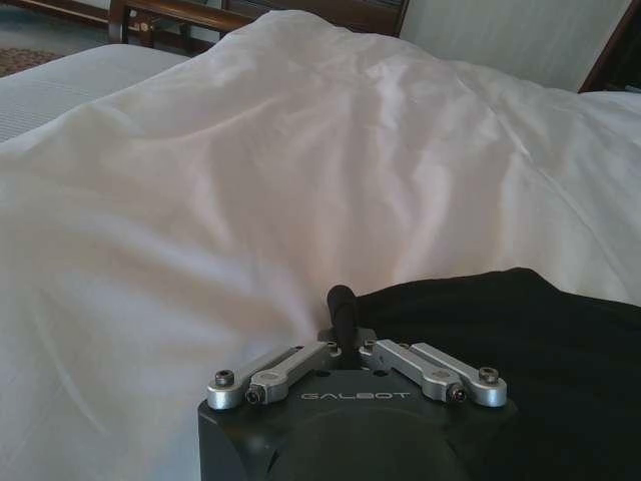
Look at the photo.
the surface at x=422, y=28 vs the surface at x=404, y=251 nearer camera: The surface at x=404, y=251.
